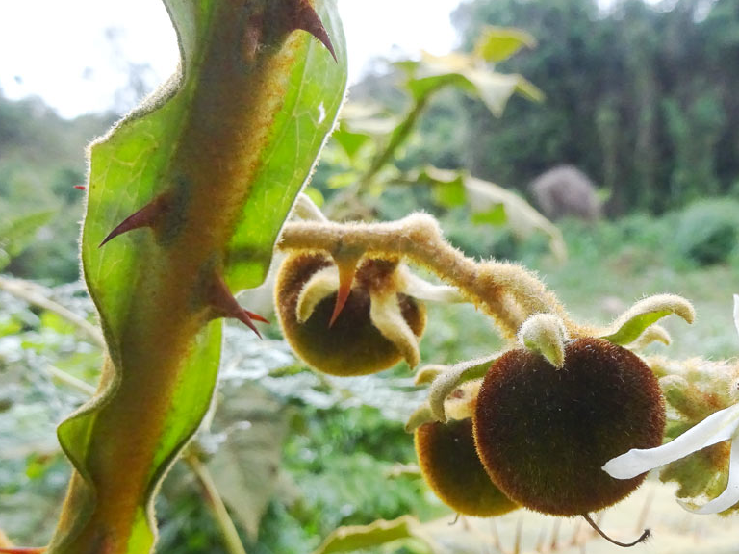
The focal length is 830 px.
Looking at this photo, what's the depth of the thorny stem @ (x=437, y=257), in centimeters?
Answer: 10.5 cm.
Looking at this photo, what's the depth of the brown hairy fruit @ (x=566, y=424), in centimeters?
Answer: 9.5 cm.
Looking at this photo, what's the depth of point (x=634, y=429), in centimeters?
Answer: 9.5 cm.
